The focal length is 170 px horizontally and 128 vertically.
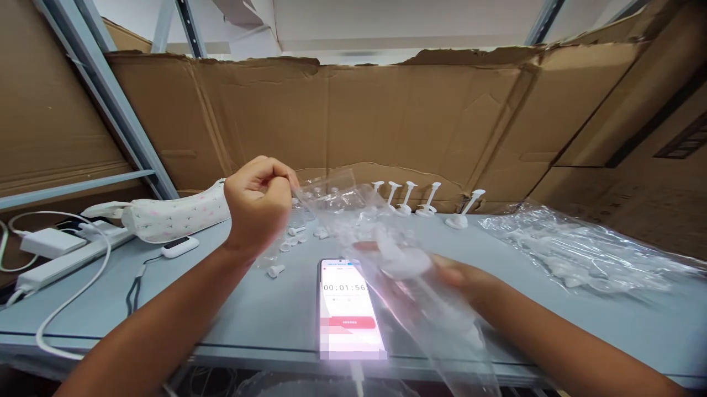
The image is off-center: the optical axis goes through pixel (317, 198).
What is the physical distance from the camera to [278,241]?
1.238ft

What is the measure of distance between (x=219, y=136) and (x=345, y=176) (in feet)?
1.214

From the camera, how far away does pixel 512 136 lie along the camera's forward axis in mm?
411

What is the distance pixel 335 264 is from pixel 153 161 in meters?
0.569

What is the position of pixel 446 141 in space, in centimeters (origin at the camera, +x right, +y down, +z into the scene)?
(32.5, -19.2, 44.1)

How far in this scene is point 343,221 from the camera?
44.4cm

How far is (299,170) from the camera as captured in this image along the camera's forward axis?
498 millimetres

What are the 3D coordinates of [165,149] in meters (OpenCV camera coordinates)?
(-0.415, -0.177, 0.475)

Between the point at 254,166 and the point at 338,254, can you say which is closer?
the point at 254,166

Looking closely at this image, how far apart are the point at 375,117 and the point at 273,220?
1.439ft

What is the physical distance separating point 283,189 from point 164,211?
13.63 inches

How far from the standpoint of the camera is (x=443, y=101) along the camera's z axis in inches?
15.75

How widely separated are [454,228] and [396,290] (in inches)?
15.98

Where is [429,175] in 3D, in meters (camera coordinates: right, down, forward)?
(0.315, -0.086, 0.492)

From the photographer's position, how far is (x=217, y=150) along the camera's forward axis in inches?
18.78

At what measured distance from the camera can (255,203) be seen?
0.446ft

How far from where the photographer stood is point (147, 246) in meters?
0.371

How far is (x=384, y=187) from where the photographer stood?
50.5 centimetres

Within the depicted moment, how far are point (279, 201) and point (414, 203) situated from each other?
0.506 metres
